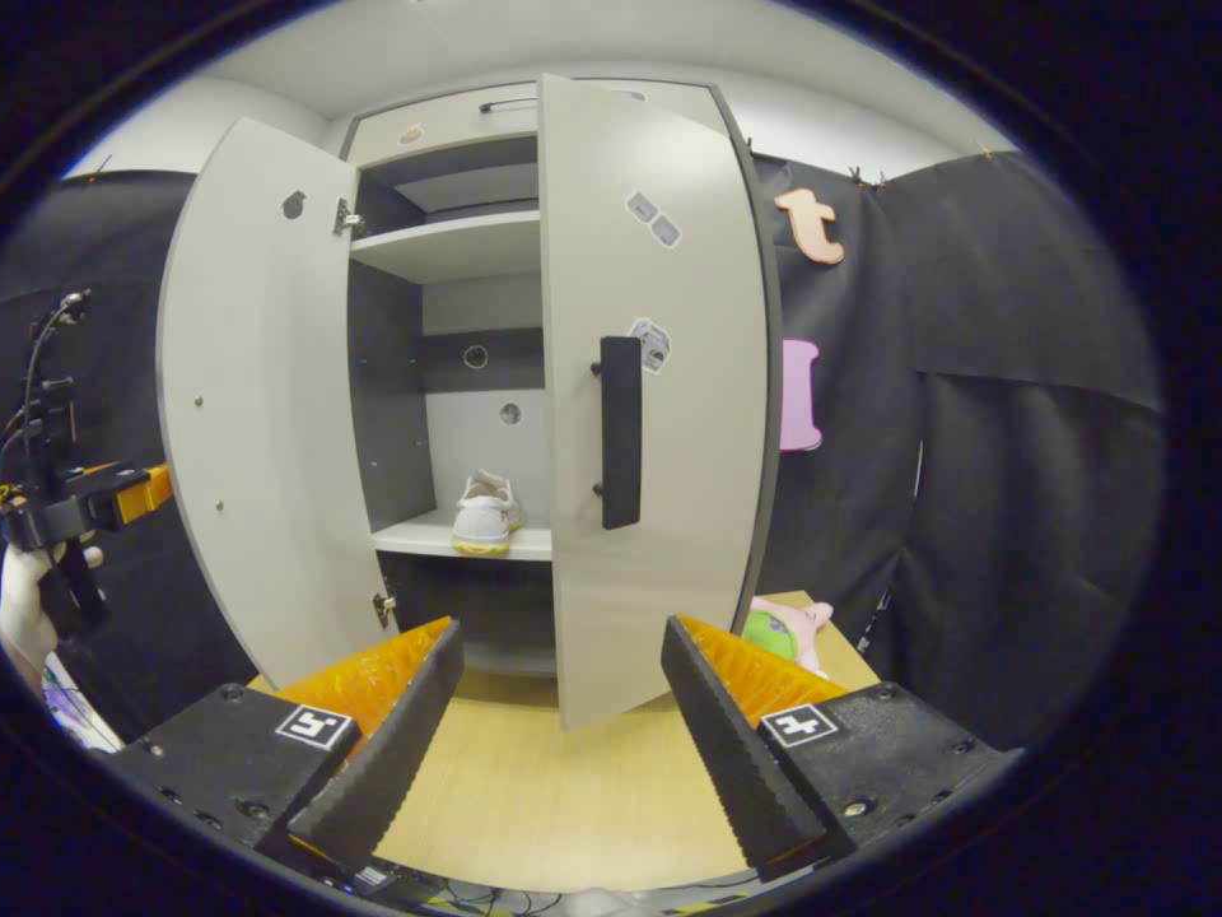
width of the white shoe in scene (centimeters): 7.7
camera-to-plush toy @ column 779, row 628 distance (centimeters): 61.2
